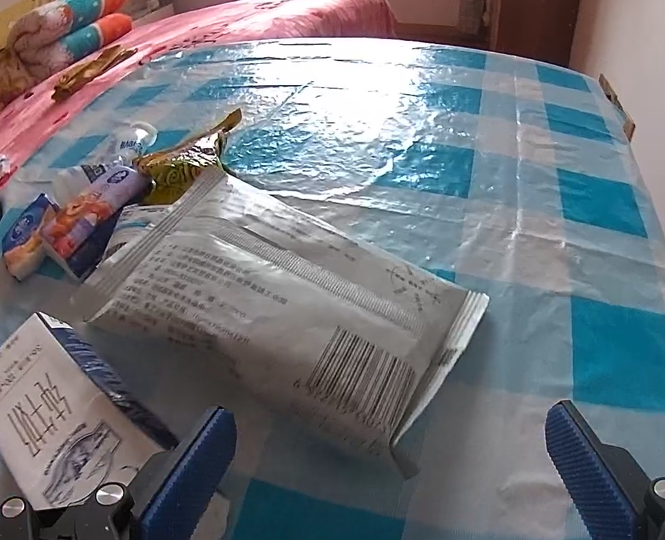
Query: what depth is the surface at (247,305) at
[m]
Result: 0.128
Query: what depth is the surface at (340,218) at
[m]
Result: 0.215
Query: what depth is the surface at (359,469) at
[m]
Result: 0.129
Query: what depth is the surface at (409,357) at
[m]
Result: 0.130
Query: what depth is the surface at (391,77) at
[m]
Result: 0.345
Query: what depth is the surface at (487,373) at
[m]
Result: 0.146
